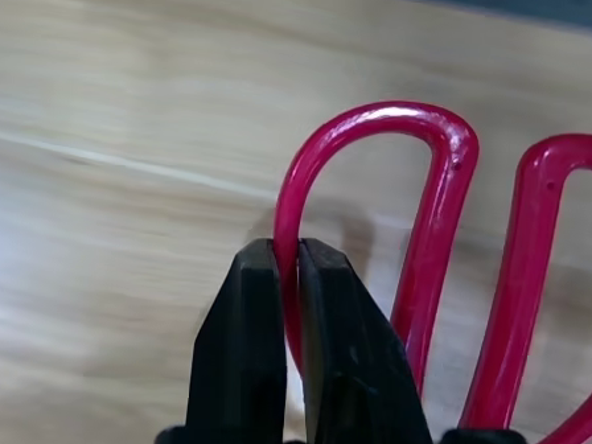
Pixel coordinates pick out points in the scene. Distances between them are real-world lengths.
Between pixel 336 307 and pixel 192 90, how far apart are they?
13.3cm

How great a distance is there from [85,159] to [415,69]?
0.132m

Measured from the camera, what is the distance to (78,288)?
6.75 inches

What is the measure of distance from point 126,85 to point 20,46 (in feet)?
0.157

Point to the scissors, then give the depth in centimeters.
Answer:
(432, 196), 12.2 centimeters

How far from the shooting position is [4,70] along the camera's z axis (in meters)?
0.196

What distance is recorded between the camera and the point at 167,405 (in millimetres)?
162

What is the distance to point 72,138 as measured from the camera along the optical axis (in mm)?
189

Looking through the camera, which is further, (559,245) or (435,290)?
(559,245)

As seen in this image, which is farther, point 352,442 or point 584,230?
point 584,230

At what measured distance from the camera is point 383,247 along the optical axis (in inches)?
7.25

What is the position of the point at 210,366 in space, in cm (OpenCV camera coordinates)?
(-1.4, 2.3, 8.3)

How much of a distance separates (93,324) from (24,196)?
0.055 meters

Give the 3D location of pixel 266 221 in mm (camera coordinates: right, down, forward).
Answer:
(-11, -1, 184)

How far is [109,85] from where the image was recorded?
0.198 metres

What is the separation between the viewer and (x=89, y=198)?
0.598 feet

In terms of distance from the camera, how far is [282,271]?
0.122 metres
